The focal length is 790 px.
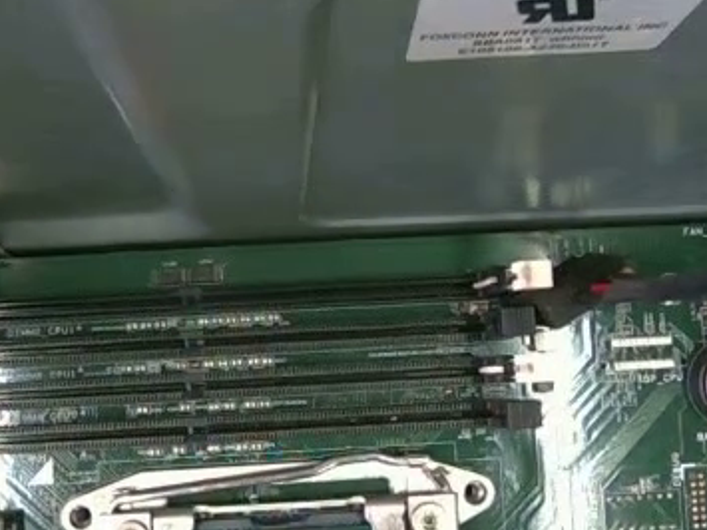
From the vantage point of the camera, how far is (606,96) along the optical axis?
115 millimetres

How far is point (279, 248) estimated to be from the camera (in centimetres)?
19.2

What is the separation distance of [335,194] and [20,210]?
2.64 inches

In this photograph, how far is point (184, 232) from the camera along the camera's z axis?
186mm

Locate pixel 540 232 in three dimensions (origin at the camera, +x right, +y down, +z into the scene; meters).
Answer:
(0.046, -0.008, 0.198)

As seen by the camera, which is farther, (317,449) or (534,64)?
(317,449)

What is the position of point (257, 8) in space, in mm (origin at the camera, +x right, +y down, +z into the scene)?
(-10, -26, 83)

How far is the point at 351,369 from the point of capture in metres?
0.187

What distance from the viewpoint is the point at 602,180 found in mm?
164

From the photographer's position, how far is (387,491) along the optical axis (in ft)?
0.596

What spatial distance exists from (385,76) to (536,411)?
3.86 inches

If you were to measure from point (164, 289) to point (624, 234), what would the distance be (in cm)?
11.4

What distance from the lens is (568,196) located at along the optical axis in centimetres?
17.6

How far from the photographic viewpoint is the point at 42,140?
12.2 centimetres

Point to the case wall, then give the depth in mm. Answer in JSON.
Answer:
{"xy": [261, 78], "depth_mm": 102}

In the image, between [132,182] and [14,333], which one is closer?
[132,182]

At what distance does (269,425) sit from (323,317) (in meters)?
0.029

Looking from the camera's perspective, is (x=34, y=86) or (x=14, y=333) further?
(x=14, y=333)
